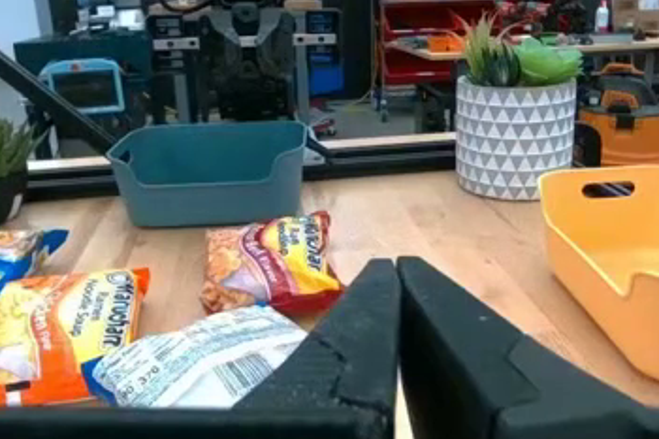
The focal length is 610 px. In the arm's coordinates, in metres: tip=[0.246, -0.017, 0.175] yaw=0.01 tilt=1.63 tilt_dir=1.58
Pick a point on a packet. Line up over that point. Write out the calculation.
Packet: at (59, 321)
Where the gripper would land: below the image
Error right in the image ≈ -0.196 m
Error up in the image ≈ 0.253 m
Image right, in the arm's axes = (cos(yaw), sin(yaw)) = (cos(0.01), sin(0.01)) = (1.000, 0.010)
Image up, in the arm's axes = (-sin(yaw), cos(yaw)) = (-0.010, 1.000)
Move = error right · image right + error up · image up = -0.196 · (1.000, 0.010) + 0.253 · (-0.010, 1.000) = (-0.199, 0.251) m
New position = tip + move = (0.246, -0.017) + (-0.199, 0.251) = (0.047, 0.234) m
Distance to move = √((-0.199)² + 0.251²) = 0.320 m
Lined up before moving (within 0.02 m)? 0.320 ≥ 0.02, so no
